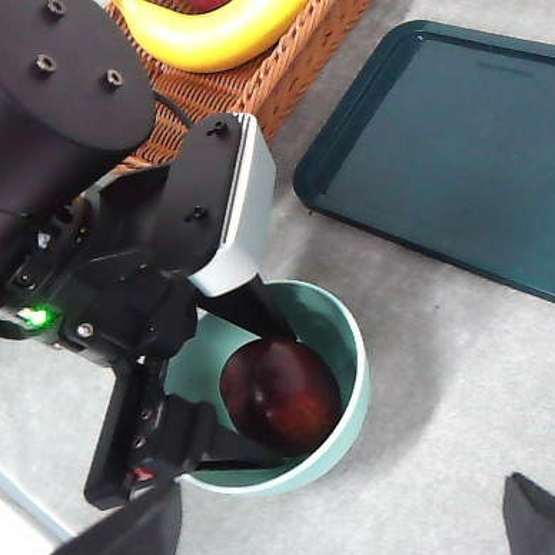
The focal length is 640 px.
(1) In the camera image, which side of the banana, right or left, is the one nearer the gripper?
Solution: right
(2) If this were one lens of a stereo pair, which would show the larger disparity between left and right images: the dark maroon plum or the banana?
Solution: the dark maroon plum
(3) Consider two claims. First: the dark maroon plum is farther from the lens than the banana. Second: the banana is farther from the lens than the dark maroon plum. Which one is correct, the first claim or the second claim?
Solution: the second claim
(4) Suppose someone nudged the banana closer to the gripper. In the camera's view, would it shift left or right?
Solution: right
